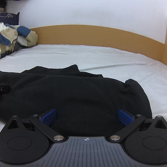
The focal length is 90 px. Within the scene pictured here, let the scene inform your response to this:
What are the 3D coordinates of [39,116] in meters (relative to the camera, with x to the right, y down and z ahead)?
(-0.047, 0.035, 0.090)

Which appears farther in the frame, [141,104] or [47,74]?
[47,74]

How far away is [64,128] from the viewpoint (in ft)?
0.346

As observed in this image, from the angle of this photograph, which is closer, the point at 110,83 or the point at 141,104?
the point at 141,104

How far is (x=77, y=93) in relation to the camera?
15.0cm

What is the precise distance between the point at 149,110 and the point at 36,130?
15.0cm

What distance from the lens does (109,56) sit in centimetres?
60.8

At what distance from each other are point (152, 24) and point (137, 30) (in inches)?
8.74

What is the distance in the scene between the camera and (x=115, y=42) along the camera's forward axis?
0.847 metres

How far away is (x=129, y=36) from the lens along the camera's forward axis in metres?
0.786

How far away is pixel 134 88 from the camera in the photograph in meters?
0.156

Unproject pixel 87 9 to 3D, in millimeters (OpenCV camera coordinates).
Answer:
(30, -749, 762)

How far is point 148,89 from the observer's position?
270 mm

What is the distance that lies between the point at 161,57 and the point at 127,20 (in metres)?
0.565

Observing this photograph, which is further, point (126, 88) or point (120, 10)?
point (120, 10)

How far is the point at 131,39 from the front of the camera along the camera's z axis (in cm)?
79.6

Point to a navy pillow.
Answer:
(2,18)
